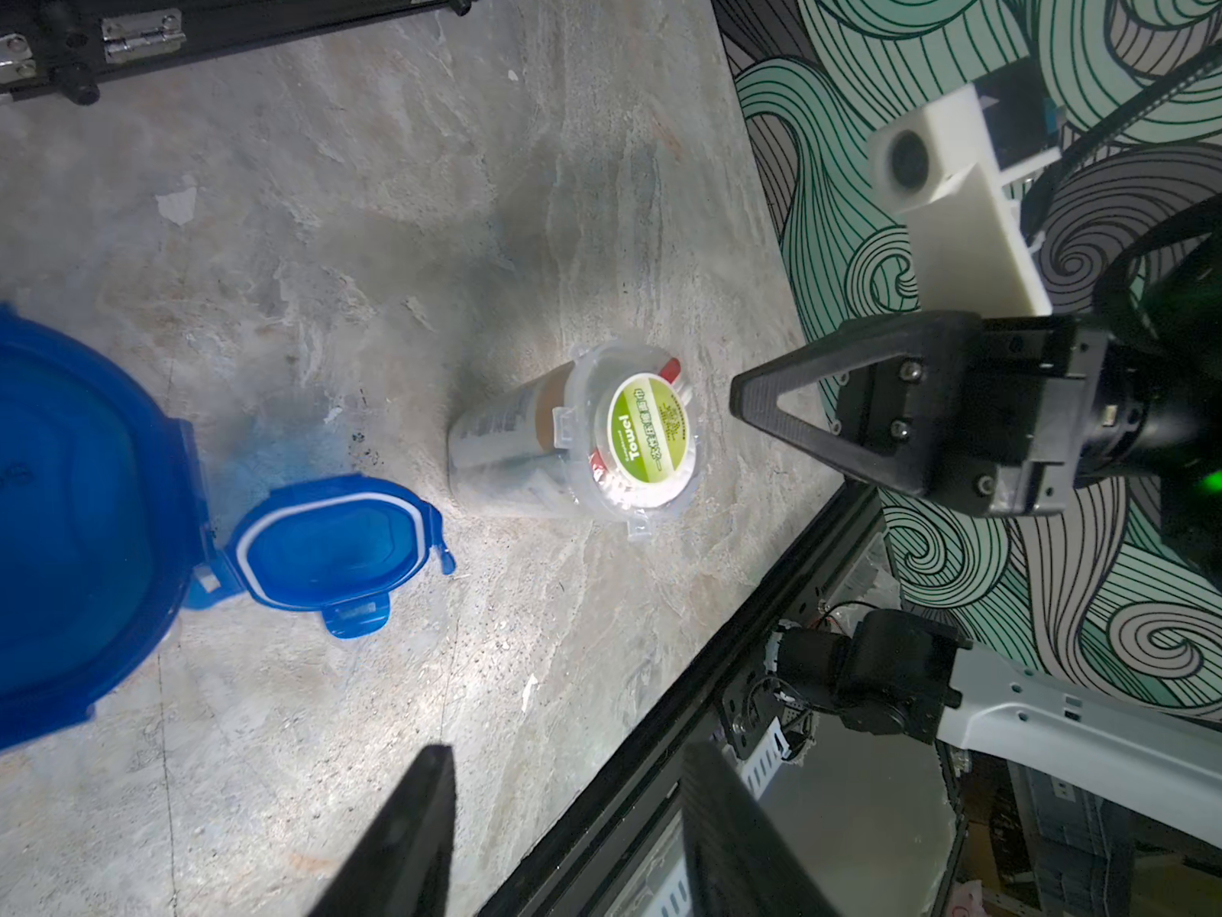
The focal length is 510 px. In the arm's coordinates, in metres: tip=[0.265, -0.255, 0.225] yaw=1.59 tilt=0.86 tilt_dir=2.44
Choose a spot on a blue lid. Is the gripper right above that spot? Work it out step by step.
Blue lid: pixel (29, 549)
Spot straight below the gripper: (315, 623)
Offset right in the image ≈ -0.085 m
Offset up in the image ≈ 0.037 m
Image right, in the arm's axes = (cos(yaw), sin(yaw)) = (cos(1.59), sin(1.59)) = (-0.019, 1.000)
Image up, in the arm's axes = (-sin(yaw), cos(yaw)) = (-1.000, -0.019)
Move = offset right × image right + offset up × image up = -0.085 × (-0.019, 1.000) + 0.037 × (-1.000, -0.019) = (-0.035, -0.086) m
Target = tip + move = (0.265, -0.255) + (-0.035, -0.086) = (0.230, -0.341) m
Length of the move = √((-0.035)² + (-0.086)²) = 0.093 m
Lined up (within 0.02 m)? 0.093 ≥ 0.02, so no
